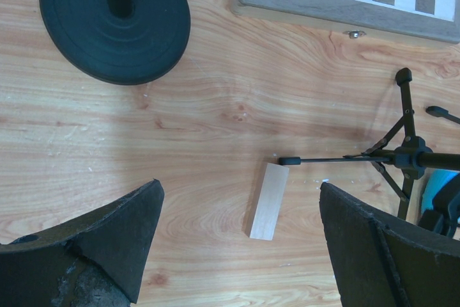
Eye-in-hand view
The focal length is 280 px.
Along the approach direction, how far must the gripper still advance to reach the wooden block located at [271, 185] in inches? Round it.
3 inches
On which side, left or right, of the fingers is the wooden block located at [271, 185]?
right
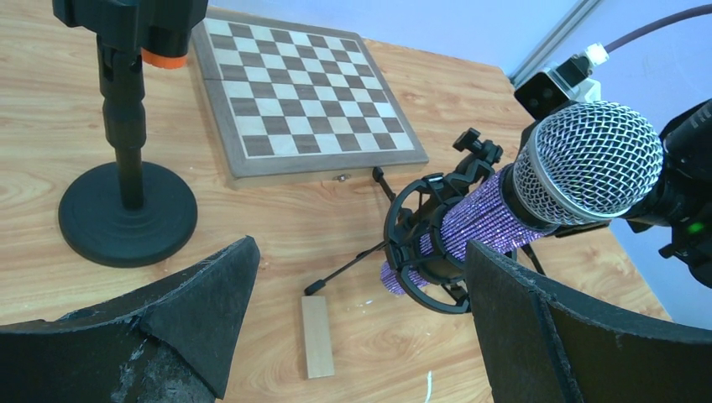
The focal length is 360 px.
Along the approach direction, how far must the gripper still advance to reach the wooden block located at [315, 315] in inches? Round it.
2 inches
On which side, left or right, of the fingers is the wooden block located at [315, 315]?
left
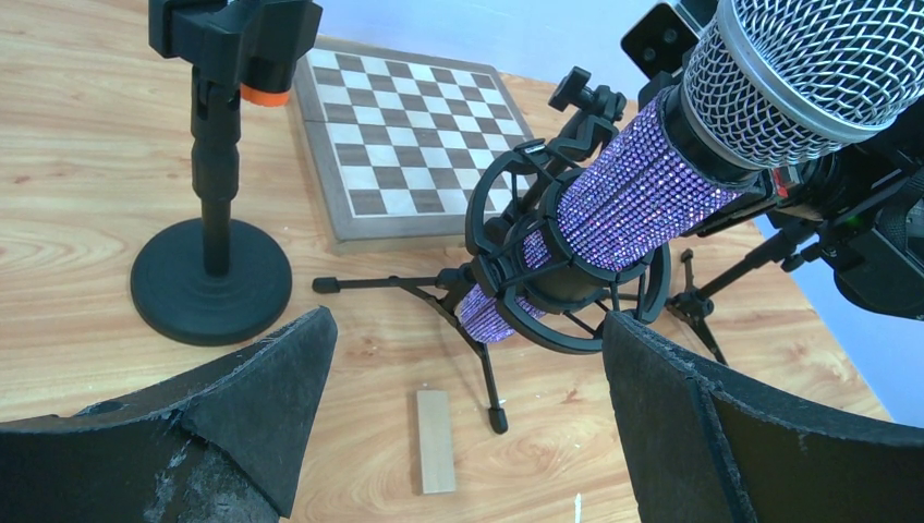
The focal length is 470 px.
Along the approach direction, how far must the gripper still advance to reach the silver grille in inches? Round it.
2 inches
On which side, left or right, of the fingers is the silver grille?
right
